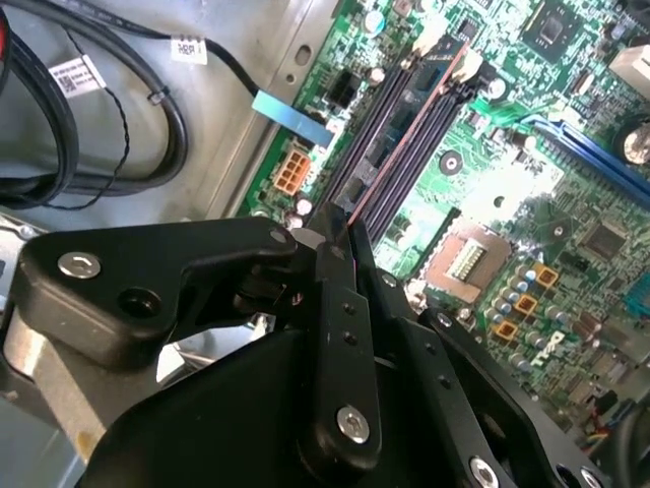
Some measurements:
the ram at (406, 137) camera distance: 178 millimeters.
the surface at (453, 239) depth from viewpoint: 208 millimeters.
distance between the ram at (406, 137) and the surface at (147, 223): 132 millimeters.
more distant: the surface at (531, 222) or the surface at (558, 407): The surface at (558, 407).
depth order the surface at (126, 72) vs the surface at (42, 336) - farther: The surface at (126, 72).
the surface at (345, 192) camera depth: 188 millimeters.
